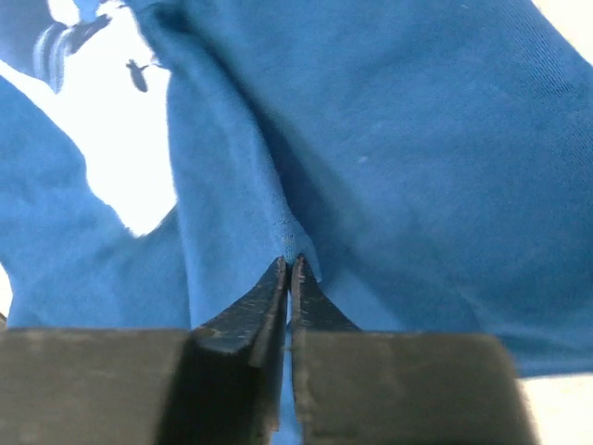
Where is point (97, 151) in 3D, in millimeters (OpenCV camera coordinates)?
(-110, -37, 194)

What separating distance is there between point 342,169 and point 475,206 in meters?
0.05

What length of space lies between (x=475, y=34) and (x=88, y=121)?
0.598 ft

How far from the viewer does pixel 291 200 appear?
0.537 ft

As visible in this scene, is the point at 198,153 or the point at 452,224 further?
the point at 198,153

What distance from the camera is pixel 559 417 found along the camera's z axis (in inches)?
6.73

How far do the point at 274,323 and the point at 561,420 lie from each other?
0.17m

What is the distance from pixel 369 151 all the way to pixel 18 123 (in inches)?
7.95

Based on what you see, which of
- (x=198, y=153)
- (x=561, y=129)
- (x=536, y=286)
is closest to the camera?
(x=561, y=129)

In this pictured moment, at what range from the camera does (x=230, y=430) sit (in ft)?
0.17

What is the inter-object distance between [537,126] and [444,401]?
12.2cm

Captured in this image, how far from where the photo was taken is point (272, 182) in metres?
0.15

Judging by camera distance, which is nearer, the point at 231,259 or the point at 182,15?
the point at 182,15

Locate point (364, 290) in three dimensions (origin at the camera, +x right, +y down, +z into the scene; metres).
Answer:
(0.028, 0.032, 0.168)

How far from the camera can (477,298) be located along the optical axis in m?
0.15

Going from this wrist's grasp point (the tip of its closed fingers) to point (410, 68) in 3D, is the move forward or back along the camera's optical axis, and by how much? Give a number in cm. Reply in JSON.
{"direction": "back", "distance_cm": 2.2}

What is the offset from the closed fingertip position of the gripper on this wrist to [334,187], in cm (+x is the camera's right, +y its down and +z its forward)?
(1.9, -3.2, 0.6)

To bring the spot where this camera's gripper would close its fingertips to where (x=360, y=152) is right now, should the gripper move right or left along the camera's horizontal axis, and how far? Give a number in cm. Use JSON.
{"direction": "right", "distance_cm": 2.8}

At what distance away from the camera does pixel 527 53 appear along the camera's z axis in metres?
0.12

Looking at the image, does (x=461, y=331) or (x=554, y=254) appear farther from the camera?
(x=461, y=331)

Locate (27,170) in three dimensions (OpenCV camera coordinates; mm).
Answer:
(-168, -31, 219)

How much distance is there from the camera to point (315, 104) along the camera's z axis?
5.59 inches

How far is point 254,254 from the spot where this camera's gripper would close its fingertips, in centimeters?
3.3

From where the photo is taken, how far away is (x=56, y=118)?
19.5 centimetres

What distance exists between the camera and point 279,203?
0.503ft

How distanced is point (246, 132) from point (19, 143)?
0.512 ft

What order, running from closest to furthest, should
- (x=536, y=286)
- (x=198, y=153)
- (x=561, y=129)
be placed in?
(x=561, y=129)
(x=536, y=286)
(x=198, y=153)
